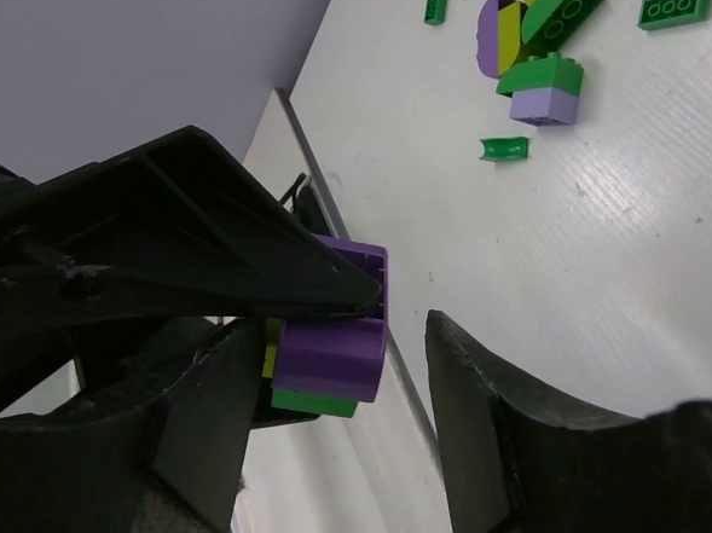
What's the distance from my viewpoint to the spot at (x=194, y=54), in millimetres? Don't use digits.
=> Six hundred forty-five millimetres
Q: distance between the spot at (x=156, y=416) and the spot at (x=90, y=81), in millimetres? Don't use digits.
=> Six hundred ninety-seven millimetres
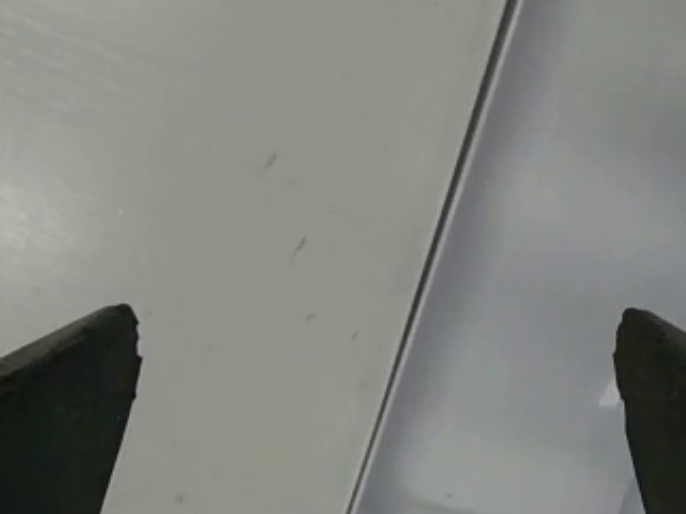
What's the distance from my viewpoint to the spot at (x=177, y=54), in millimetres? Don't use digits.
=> Three hundred fourteen millimetres
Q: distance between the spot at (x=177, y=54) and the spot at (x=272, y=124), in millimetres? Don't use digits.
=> Forty-four millimetres
